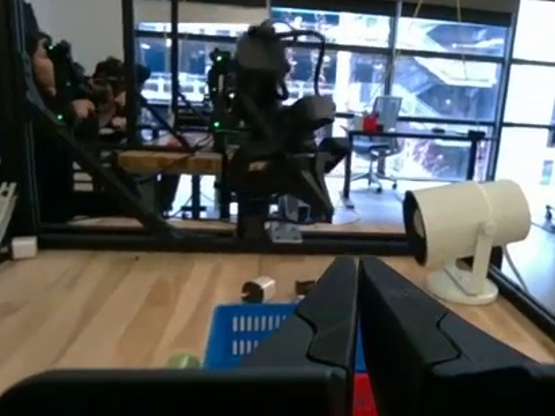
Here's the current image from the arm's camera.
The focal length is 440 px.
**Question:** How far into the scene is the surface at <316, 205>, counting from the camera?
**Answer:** around 0.55 m

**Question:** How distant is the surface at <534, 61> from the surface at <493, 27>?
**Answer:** around 0.53 m

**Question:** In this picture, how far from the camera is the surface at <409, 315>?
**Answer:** around 0.07 m

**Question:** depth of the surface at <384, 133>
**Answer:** around 4.14 m

